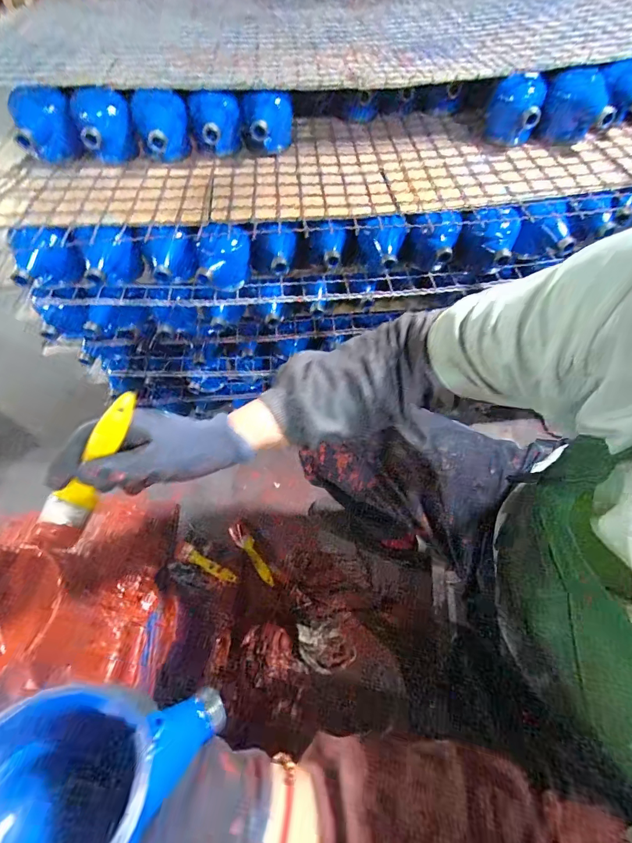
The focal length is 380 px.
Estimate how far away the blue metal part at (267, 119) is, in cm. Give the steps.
Edge pixels: (267, 91), (267, 155)
Physical span parallel to the image plane ≈ 10.1 cm
Apparent span = 155 - 91 = 64 px
Depth = focal length × physical span / apparent span = 380 × 10.1 / 64 = 60.0 cm
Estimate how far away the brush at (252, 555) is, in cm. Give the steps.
Edge pixels: (232, 525), (275, 584)
Physical span parallel to the image plane ≈ 15.3 cm
Apparent span = √((275 - 232)² + (584 - 525)²) = 73 px
Depth = focal length × physical span / apparent span = 380 × 15.3 / 73 = 79.6 cm
